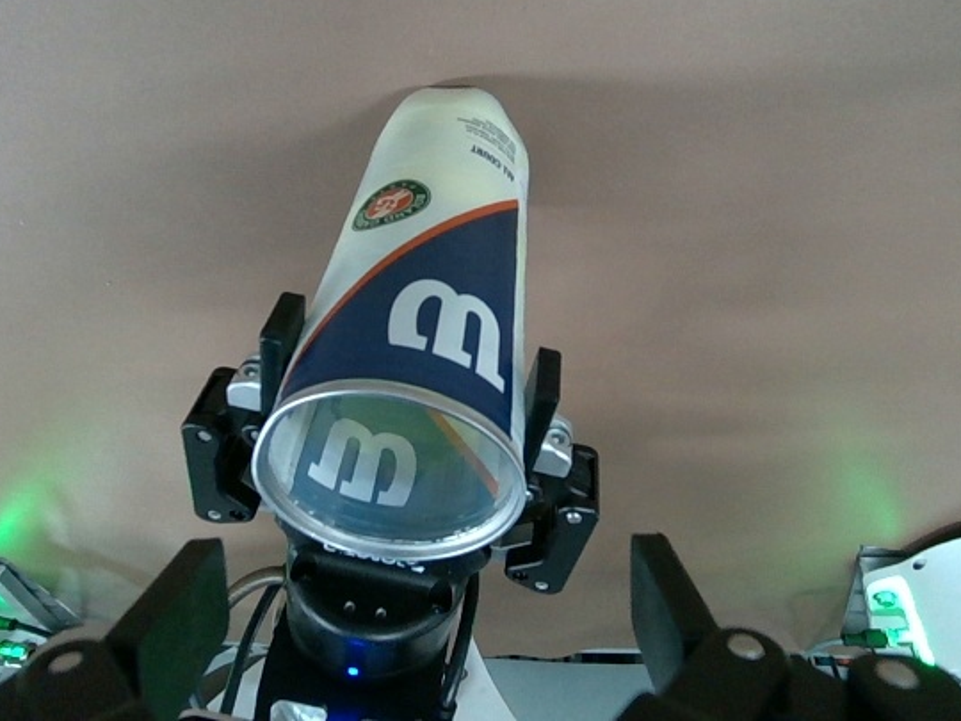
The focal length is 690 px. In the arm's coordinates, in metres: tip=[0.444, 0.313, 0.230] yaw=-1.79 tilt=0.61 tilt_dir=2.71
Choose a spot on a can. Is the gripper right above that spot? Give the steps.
Can: pixel (436, 259)
Going straight down, the gripper lands at: (450, 440)
Error right in the image ≈ -0.012 m
Error up in the image ≈ 0.024 m
Image right, in the arm's axes = (cos(yaw), sin(yaw)) = (cos(-1.79), sin(-1.79)) = (-0.217, -0.976)
Image up, in the arm's axes = (-sin(yaw), cos(yaw)) = (0.976, -0.217)
Move = error right × image right + error up × image up = -0.012 × (-0.217, -0.976) + 0.024 × (0.976, -0.217) = (0.026, 0.007) m
Target = tip + move = (0.444, 0.313) + (0.026, 0.007) = (0.470, 0.320) m
Length of the move = √(0.026² + 0.007²) = 0.027 m
Lined up (within 0.02 m)? 0.027 ≥ 0.02, so no
